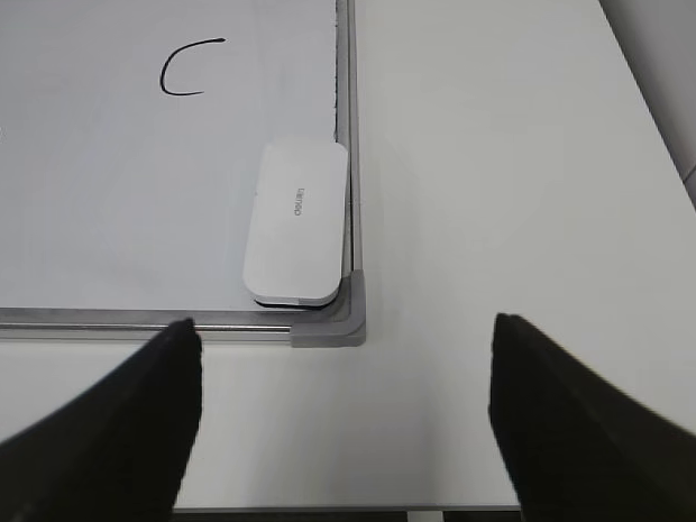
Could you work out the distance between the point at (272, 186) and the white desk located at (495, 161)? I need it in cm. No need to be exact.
about 18 centimetres

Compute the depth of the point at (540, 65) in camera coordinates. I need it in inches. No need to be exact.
about 20 inches

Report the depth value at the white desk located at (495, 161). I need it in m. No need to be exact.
about 0.44 metres

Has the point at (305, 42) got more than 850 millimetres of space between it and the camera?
no

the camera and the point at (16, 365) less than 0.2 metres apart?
no

